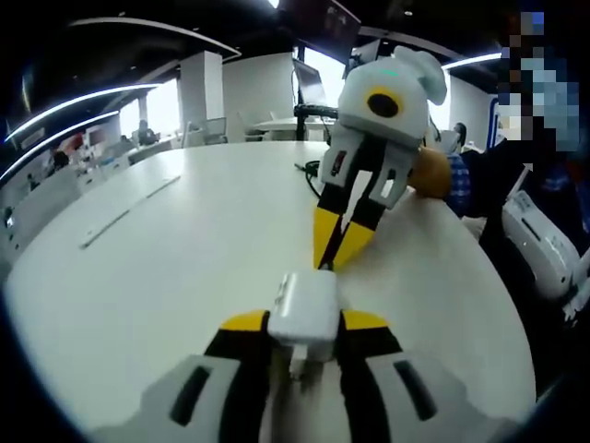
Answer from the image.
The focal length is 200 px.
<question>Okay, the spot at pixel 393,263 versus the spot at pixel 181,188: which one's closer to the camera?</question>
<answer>The spot at pixel 393,263.</answer>
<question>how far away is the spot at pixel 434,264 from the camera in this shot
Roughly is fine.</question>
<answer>15 centimeters.</answer>
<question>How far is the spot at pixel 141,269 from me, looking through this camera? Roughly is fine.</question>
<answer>15 centimeters.</answer>
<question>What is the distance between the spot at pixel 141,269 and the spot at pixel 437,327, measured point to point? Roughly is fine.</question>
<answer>27 centimeters.</answer>
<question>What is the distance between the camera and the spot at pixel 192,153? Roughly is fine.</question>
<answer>68 centimeters.</answer>
